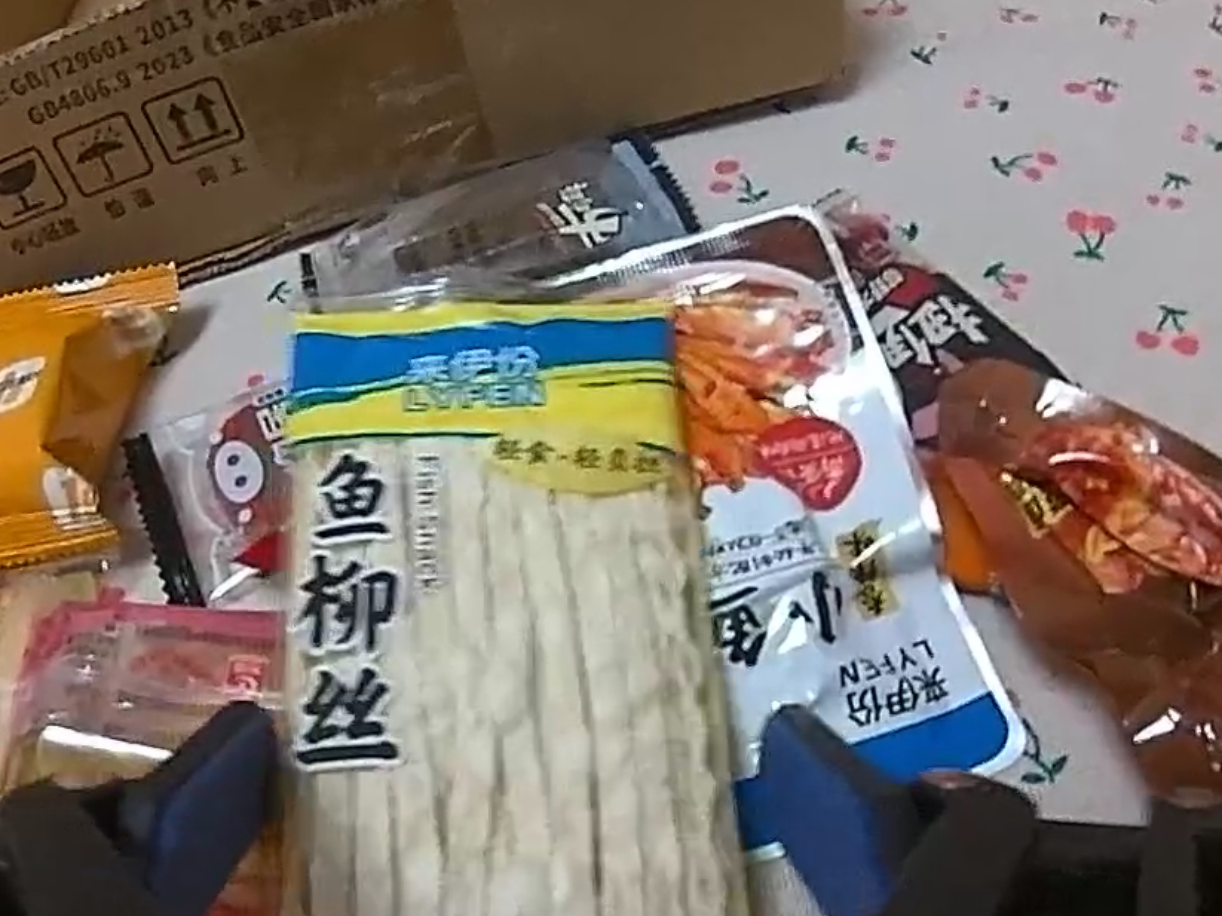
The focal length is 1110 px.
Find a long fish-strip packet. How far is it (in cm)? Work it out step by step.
Position in the image: (510, 637)
Endpoints: (280, 692), (718, 654)
Apparent size = sqrt((718 - 280)**2 + (692 - 654)**2) = 440 px
Real size ~ 6.1 cm
Depth = focal length * real size / apparent size = 1110 * 6.1 / 440 = 15.4 cm
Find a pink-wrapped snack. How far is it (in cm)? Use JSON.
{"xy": [149, 676], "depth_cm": 16.9}
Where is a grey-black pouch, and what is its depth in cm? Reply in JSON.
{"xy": [517, 217], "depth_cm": 23.7}
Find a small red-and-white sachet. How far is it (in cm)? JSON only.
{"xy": [220, 489], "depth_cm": 22.0}
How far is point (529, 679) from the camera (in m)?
0.149
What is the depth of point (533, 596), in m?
0.156
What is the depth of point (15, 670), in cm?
18.5
